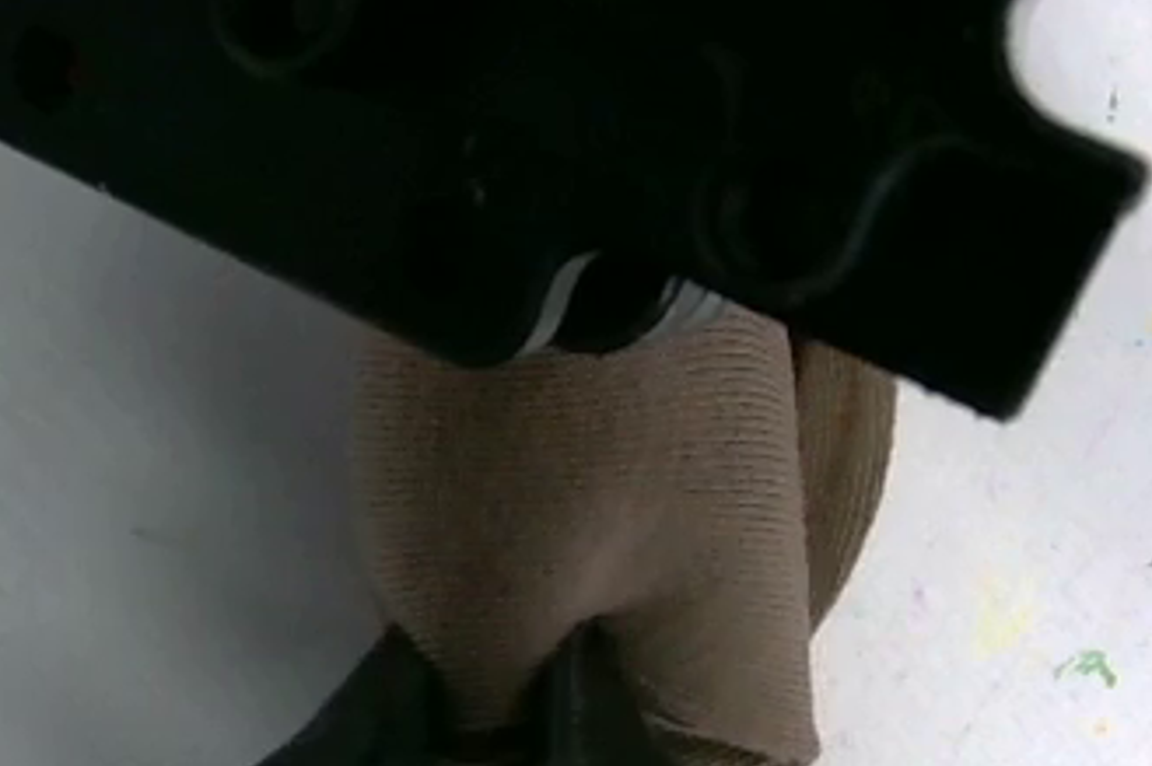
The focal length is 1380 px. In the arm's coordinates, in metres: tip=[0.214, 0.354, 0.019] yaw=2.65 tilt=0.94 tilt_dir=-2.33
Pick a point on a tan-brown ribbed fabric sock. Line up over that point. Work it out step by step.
Tan-brown ribbed fabric sock: pixel (674, 491)
Going straight down, the gripper lands at: (494, 657)
Gap right in the image ~ 0.008 m
Gap up in the image ~ 0.018 m
Image right, in the arm's axes = (cos(yaw), sin(yaw)) = (cos(2.65), sin(2.65)) = (-0.882, 0.472)
Image up, in the arm's axes = (-sin(yaw), cos(yaw)) = (-0.472, -0.882)
Move = gap right * image right + gap up * image up = 0.008 * (-0.882, 0.472) + 0.018 * (-0.472, -0.882) = (-0.016, -0.012) m
New position = tip + move = (0.214, 0.354) + (-0.016, -0.012) = (0.198, 0.342) m
Distance to move = sqrt((-0.016)**2 + (-0.012)**2) = 0.02000 m
Lined up to begin with (within 0.02 m)? 0.02000 >= 0.02, so no
